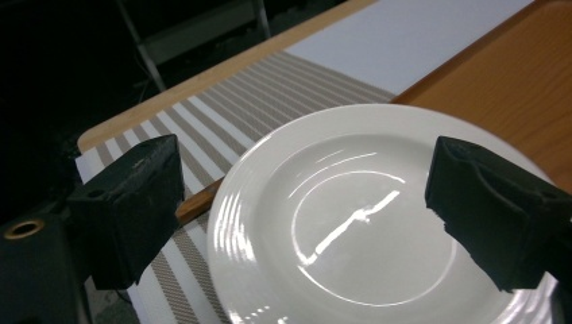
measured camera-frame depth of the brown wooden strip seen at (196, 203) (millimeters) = 238
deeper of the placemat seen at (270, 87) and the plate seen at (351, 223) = placemat
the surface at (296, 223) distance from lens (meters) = 0.22
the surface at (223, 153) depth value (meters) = 0.30
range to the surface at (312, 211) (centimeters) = 22
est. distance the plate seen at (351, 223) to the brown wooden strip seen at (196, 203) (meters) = 0.12
